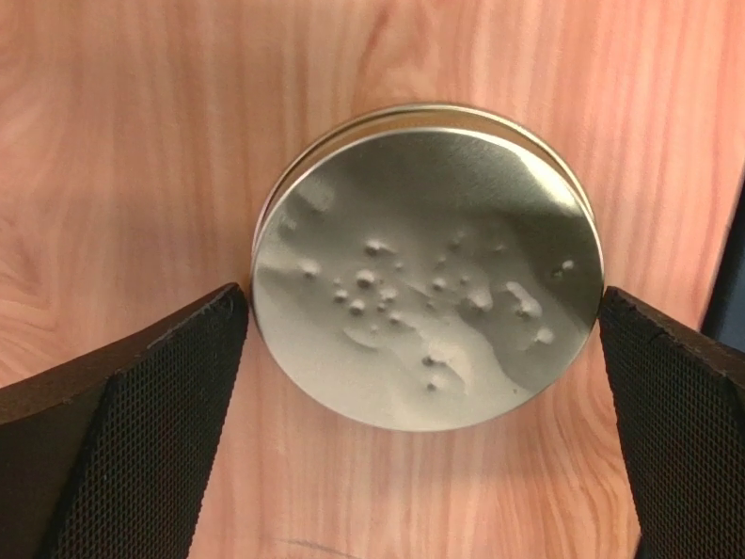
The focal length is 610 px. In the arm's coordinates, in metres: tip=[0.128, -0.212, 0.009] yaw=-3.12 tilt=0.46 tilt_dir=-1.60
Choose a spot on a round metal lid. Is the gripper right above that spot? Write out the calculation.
Round metal lid: at (430, 263)
Going straight down, the gripper lands at: (421, 303)
Error right in the picture ≈ 0.001 m
Error up in the picture ≈ 0.014 m
Picture right, in the arm's axes = (cos(yaw), sin(yaw)) = (cos(-3.12), sin(-3.12)) = (-1.000, -0.022)
Picture up, in the arm's axes = (-sin(yaw), cos(yaw)) = (0.022, -1.000)
Move = error right × picture right + error up × picture up = 0.001 × (-1.000, -0.022) + 0.014 × (0.022, -1.000) = (-0.001, -0.014) m
Target = tip + move = (0.128, -0.212) + (-0.001, -0.014) = (0.127, -0.226) m
Distance to move = √((-0.001)² + (-0.014)²) = 0.014 m
Lined up (within 0.02 m)? 0.014 < 0.02, so yes
